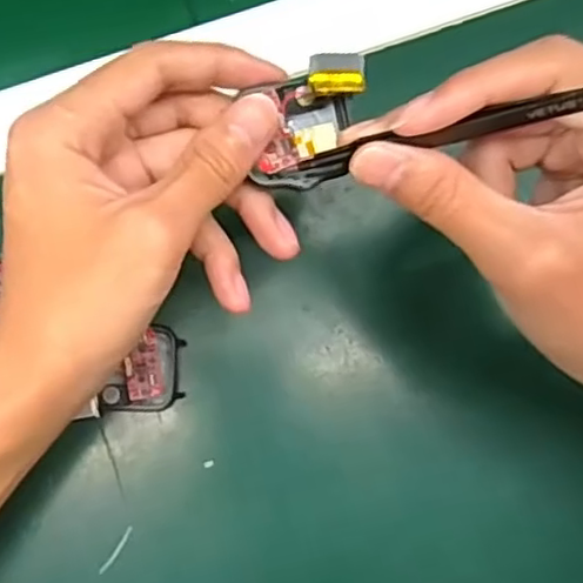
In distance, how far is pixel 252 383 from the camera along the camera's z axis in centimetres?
34.9

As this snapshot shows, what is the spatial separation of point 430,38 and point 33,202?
0.762ft

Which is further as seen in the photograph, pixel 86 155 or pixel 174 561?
pixel 174 561

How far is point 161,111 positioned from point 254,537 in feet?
0.62

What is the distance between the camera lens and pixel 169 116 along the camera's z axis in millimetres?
274

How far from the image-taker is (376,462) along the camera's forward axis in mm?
354

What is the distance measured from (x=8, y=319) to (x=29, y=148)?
0.06 m

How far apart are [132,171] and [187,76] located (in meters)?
0.04

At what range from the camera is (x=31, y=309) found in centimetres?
23.3

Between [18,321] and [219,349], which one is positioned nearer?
[18,321]

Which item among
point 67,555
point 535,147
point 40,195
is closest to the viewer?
point 40,195

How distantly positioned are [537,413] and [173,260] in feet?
0.69

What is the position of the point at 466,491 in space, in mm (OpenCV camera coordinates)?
(78, 91, 358)

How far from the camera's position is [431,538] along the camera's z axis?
352 mm

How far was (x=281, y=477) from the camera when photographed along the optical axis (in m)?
0.34

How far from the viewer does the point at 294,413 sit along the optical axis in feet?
1.16

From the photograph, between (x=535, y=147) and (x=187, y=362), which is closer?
(x=535, y=147)

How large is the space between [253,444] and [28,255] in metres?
0.15

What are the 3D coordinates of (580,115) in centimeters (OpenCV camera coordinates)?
(8.6, -5.3, 23.5)

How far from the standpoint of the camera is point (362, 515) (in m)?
0.35

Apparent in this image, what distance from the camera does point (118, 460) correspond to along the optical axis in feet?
1.07

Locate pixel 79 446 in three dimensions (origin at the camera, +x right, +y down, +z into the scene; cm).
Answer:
(-9.3, 6.7, 32.5)

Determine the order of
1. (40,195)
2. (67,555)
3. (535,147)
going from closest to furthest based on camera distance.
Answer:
1. (40,195)
2. (535,147)
3. (67,555)
